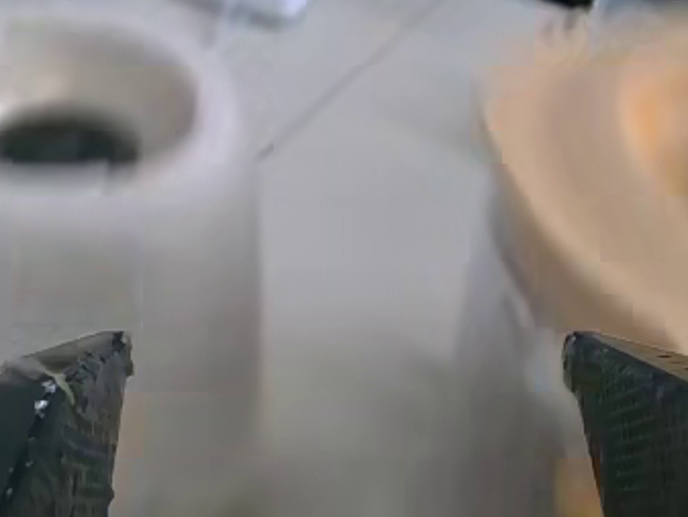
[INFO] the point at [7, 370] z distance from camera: 7.8 cm.
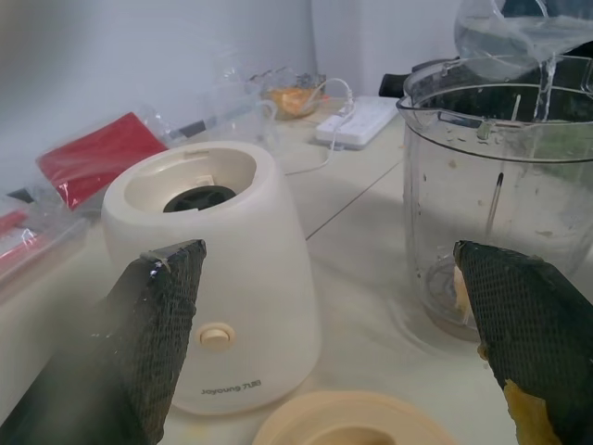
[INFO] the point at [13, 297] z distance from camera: 36.5 cm.
